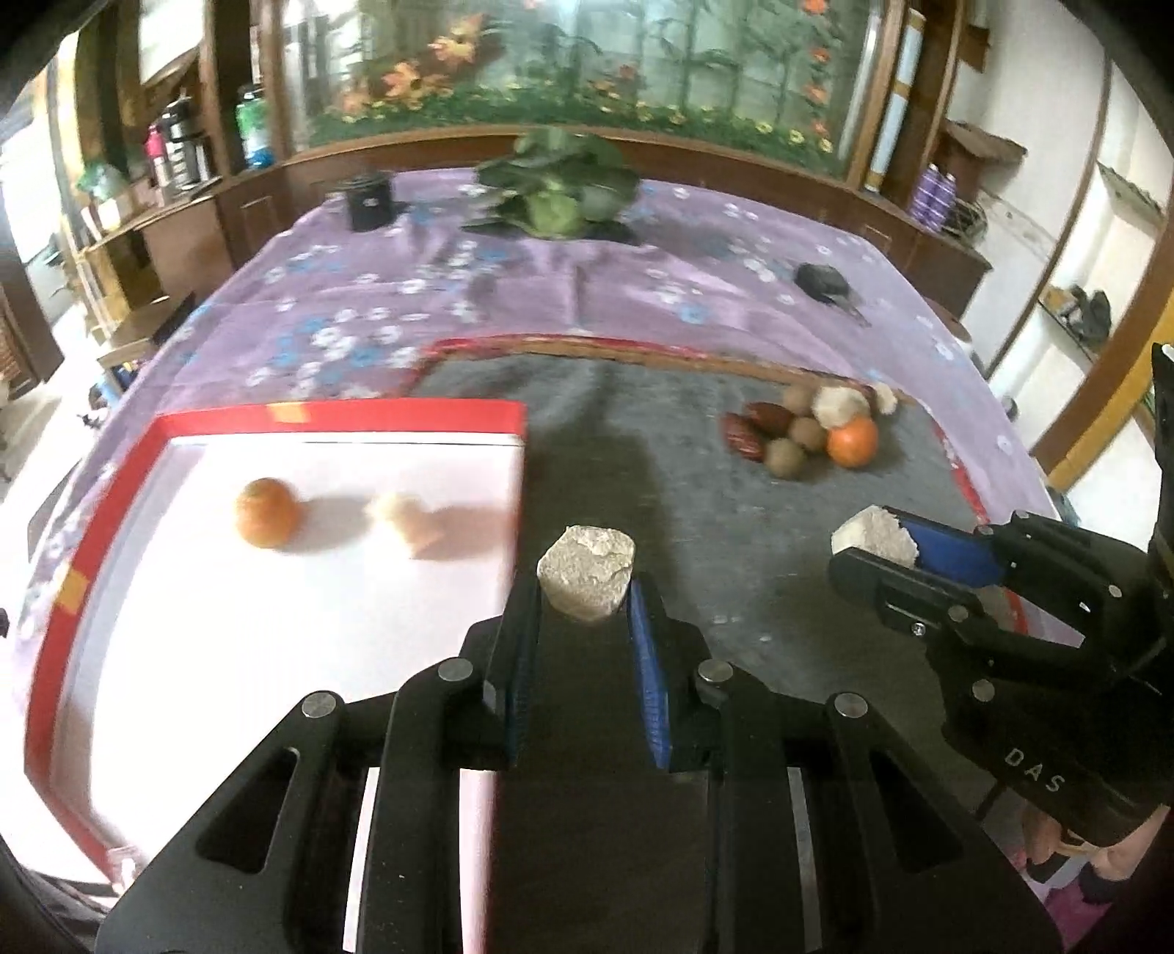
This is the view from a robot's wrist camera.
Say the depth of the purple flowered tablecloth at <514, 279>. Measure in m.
0.348 m

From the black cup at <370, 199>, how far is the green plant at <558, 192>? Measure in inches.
8.9 in

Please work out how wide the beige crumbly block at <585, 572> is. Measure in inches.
1.0 in

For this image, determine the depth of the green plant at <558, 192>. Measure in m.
0.357 m

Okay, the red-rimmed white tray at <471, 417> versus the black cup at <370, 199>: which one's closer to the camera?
The red-rimmed white tray

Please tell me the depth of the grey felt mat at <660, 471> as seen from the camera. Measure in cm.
23.1 cm

